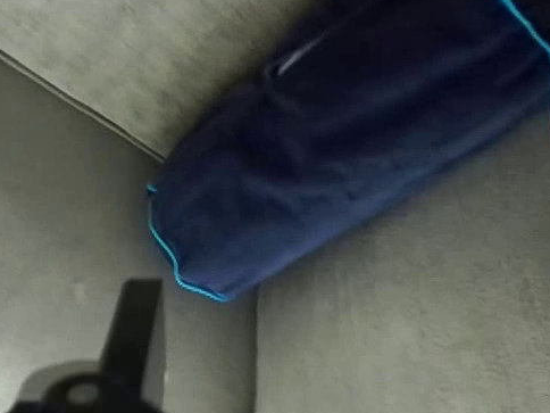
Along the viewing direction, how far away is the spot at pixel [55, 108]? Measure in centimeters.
~83.2cm

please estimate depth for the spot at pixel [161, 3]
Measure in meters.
~0.761m

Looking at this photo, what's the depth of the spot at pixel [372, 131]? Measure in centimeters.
~66.6cm

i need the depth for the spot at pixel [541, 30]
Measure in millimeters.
~610mm

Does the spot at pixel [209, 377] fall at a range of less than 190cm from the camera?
Yep

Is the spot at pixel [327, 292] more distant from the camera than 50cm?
Yep

